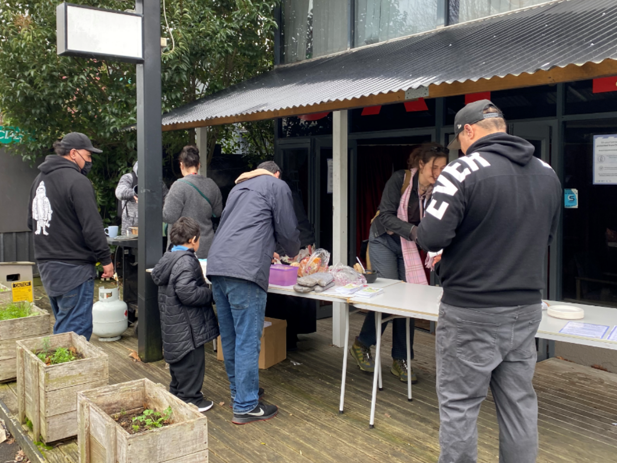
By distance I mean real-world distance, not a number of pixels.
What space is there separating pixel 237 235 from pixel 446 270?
5.00 feet

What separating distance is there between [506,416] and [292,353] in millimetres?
2946

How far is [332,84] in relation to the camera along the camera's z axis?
510 centimetres

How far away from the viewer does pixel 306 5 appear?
304 inches

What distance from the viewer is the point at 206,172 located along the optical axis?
832 centimetres

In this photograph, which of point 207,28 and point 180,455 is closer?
point 180,455

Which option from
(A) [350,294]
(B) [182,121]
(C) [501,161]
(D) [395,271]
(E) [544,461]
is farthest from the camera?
(B) [182,121]

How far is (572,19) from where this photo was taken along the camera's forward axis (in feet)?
14.3

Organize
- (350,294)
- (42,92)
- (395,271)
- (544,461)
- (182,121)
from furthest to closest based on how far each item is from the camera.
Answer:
(42,92)
(182,121)
(395,271)
(350,294)
(544,461)

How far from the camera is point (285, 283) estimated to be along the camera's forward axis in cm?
419

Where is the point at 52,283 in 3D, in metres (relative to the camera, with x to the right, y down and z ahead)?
(-1.88, 0.38, 4.15)

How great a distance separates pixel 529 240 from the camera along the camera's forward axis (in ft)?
8.01

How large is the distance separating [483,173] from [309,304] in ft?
10.9

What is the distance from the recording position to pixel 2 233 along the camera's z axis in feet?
30.0

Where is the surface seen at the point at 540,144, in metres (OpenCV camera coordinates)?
(2.03, -0.76, 5.00)

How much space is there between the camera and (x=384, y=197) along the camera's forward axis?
4450 millimetres

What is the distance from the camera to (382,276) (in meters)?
4.65

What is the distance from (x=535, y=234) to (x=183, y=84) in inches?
270

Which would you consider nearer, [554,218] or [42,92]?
[554,218]

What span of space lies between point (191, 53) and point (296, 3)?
5.35 ft

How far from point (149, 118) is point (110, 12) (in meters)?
0.88

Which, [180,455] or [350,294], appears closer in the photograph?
[180,455]

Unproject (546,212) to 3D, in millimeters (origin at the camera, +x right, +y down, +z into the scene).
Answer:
(1028, -83, 2475)
